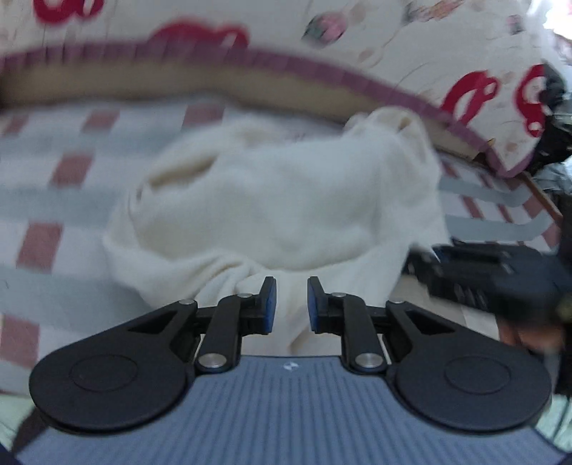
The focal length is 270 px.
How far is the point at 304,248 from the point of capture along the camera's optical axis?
10.00 inches

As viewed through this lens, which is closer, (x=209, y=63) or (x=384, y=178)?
(x=384, y=178)

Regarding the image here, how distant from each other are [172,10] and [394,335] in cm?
52.1

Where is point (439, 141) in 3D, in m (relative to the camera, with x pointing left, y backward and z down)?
(-0.427, -0.647, -0.222)

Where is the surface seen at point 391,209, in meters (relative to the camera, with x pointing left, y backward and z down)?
(-0.132, -0.325, -0.014)

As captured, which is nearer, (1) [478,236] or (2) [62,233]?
(2) [62,233]

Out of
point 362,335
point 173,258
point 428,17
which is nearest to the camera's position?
point 362,335

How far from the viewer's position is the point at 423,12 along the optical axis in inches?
14.29

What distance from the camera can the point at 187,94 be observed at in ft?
1.49

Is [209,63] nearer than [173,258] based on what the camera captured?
No

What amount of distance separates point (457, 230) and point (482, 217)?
156 millimetres

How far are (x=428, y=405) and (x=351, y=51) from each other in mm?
549

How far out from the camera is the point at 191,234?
0.21 metres

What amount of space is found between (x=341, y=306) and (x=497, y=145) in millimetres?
901

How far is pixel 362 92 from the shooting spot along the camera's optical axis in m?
0.51

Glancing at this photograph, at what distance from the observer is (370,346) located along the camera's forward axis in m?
0.07

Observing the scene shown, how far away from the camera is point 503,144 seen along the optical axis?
24.81 inches

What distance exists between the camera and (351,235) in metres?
0.28

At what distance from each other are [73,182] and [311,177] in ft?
1.05

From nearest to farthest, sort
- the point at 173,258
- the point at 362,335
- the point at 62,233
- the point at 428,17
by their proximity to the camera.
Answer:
1. the point at 362,335
2. the point at 173,258
3. the point at 62,233
4. the point at 428,17

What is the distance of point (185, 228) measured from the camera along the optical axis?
0.21 m

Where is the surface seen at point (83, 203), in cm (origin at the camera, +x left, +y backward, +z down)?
(26.1, -26.7, -2.2)

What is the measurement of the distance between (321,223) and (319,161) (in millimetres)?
65
